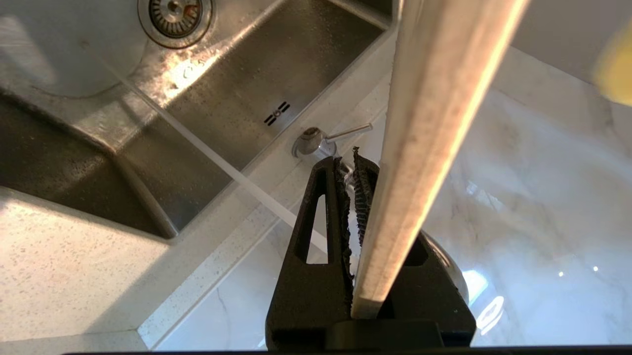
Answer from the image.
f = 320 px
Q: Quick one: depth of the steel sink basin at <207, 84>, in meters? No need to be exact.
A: 0.55 meters
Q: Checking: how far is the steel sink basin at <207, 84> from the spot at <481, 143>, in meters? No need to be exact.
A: 0.49 meters
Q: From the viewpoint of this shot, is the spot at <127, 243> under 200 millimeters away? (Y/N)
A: N
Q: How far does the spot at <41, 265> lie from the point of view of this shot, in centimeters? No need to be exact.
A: 31 centimeters
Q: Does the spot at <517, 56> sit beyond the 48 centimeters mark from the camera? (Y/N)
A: Y
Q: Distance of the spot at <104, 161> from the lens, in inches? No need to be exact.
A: 19 inches
